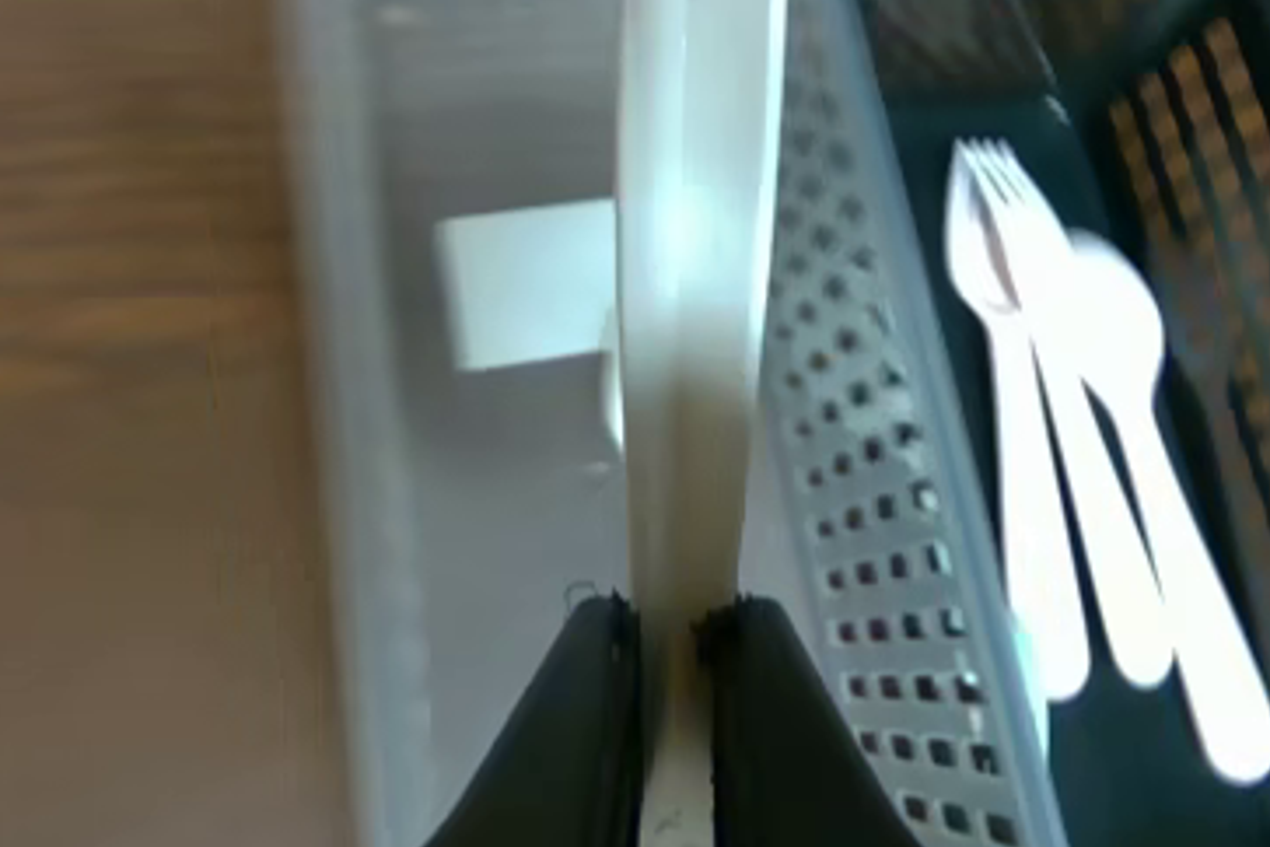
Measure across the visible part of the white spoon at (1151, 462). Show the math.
Actual size ≈ 15.9 cm
Endpoints: (1087, 236), (1243, 781)
Size in pixels = √((1243 - 1087)² + (781 - 236)²) = 567 px
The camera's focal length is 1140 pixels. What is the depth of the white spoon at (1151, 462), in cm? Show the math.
Distance from the camera = focal length × actual size / size in pixels = 1140 × 15.9 / 567 = 32.0 cm
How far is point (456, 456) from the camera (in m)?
0.307
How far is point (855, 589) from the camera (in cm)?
28.6
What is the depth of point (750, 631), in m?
0.083
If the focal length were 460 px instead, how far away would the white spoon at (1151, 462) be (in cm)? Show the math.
Distance from the camera = focal length × actual size / size in pixels = 460 × 15.9 / 567 = 12.9 cm
